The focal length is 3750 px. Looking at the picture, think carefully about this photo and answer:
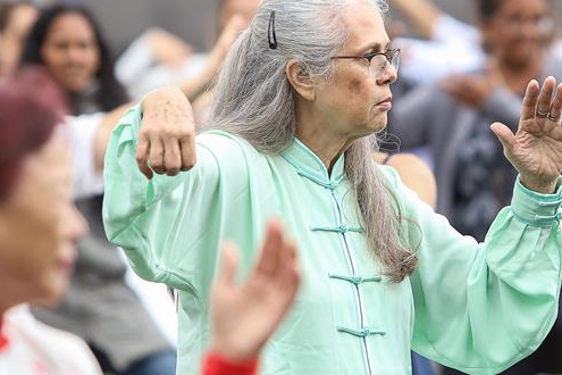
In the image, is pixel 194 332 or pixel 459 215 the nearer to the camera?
pixel 194 332

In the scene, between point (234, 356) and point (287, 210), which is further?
point (287, 210)

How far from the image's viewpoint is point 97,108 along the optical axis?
535 inches

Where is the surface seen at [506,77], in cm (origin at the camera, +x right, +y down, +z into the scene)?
(84, -41, 1392)

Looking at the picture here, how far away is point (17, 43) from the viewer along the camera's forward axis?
1684cm

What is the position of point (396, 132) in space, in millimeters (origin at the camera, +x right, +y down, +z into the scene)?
(410, -195, 13282)

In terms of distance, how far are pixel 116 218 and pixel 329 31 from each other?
2.60ft

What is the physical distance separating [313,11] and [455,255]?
59 centimetres

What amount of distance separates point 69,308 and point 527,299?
4993 millimetres

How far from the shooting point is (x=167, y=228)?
741 centimetres

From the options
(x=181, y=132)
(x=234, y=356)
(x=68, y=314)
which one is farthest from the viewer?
(x=68, y=314)

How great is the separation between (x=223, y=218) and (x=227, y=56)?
2.84ft

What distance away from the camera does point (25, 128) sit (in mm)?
5156

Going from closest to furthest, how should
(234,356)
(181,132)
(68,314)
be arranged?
(234,356), (181,132), (68,314)

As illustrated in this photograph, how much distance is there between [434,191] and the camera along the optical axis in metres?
8.89

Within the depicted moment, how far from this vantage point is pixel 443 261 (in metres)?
7.83

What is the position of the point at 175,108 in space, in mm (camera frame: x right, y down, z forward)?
(-199, -148, 7055)

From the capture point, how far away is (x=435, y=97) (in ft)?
45.1

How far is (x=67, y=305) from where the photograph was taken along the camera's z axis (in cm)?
1248

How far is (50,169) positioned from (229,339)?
368 millimetres

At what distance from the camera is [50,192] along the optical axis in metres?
5.17

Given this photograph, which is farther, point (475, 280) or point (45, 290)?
point (475, 280)

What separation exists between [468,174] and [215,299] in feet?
27.5
